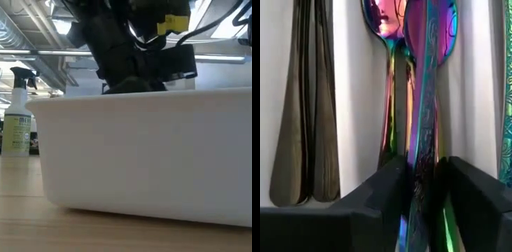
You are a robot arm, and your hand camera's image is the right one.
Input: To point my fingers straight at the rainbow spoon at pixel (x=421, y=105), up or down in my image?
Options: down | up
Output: up
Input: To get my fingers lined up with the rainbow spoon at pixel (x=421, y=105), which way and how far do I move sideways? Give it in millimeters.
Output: Left by 4 mm.
